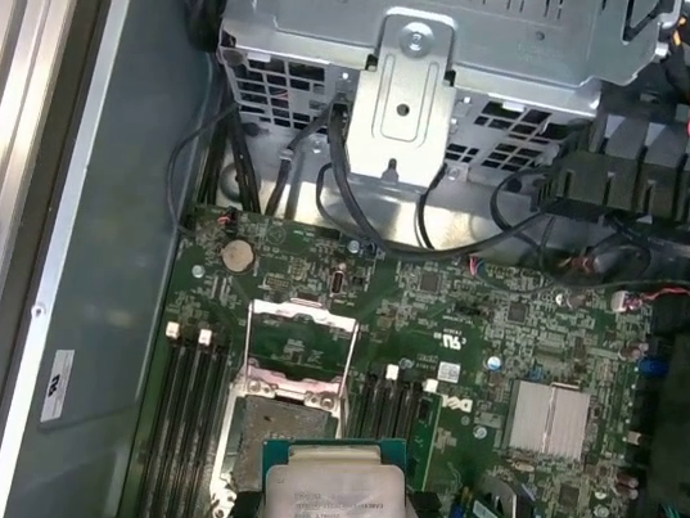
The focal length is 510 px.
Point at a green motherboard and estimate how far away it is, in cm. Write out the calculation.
Pixel: (447, 366)
Edge pixels: (150, 375), (620, 471)
Size in pixels = √((620 − 150)² + (471 − 375)²) = 480 px
Real size ≈ 30.1 cm
Depth = focal length × real size ÷ size in pixels = 510 × 30.1 ÷ 480 = 32.0 cm
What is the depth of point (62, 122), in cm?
18.1
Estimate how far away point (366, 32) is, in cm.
25.3
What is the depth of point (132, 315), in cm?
28.2
